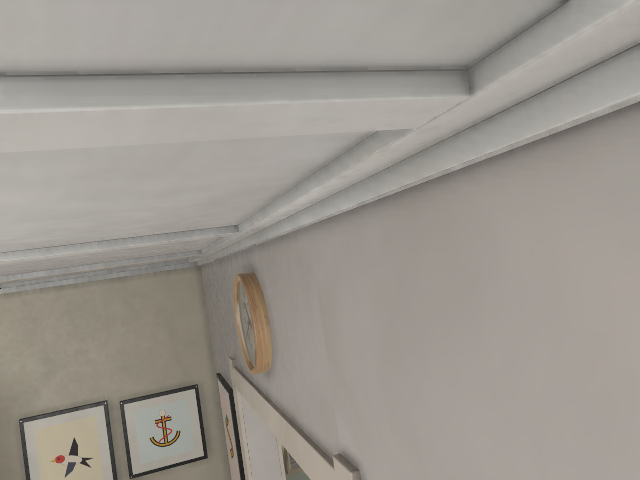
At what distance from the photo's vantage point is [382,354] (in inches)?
26.93

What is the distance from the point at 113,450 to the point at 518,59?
2.940m

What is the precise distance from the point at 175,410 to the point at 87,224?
223.3 cm

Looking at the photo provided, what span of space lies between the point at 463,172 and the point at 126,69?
314mm

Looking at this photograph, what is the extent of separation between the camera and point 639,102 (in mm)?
296

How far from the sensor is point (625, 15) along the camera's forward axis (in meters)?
0.234

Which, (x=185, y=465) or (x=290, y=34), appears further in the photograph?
(x=185, y=465)

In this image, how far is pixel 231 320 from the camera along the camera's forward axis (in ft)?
6.596

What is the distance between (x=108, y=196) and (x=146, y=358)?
2392 millimetres

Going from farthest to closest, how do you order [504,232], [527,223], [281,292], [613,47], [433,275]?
[281,292], [433,275], [504,232], [527,223], [613,47]

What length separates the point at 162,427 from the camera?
274.3cm

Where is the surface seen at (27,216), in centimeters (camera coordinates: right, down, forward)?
(-38.8, -3.1, 65.4)

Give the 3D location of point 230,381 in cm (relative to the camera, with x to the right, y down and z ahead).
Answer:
(-41.6, 65.7, 229.1)

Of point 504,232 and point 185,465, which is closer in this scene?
point 504,232

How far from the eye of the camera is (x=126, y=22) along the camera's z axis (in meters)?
0.212

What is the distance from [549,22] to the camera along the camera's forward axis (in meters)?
0.265

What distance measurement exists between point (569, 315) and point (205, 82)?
302 millimetres

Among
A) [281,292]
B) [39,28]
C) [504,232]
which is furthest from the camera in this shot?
[281,292]

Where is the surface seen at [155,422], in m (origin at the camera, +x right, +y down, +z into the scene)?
(-0.912, 1.011, 2.733)

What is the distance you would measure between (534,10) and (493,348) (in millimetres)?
298

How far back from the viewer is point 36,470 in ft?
8.307

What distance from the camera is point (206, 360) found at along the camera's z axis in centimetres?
286.9
